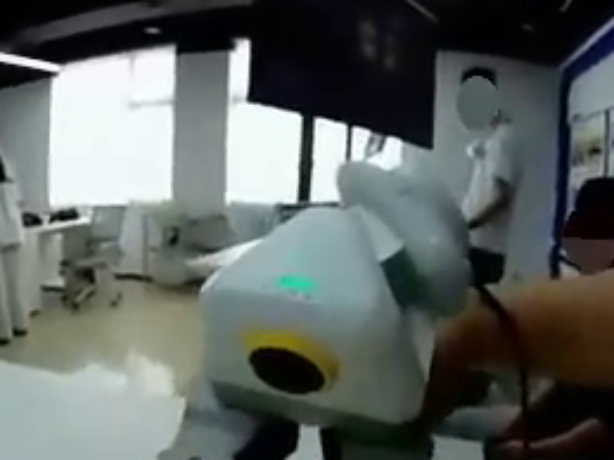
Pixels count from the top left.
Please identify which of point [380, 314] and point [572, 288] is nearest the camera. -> point [380, 314]
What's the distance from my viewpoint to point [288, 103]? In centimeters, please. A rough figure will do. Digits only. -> 81
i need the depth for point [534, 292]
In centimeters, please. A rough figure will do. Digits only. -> 24
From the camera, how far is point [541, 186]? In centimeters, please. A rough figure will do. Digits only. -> 420
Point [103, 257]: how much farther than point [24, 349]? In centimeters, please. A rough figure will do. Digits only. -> 139
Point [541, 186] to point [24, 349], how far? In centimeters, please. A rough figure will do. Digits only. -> 444
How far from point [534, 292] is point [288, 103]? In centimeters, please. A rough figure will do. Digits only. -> 64
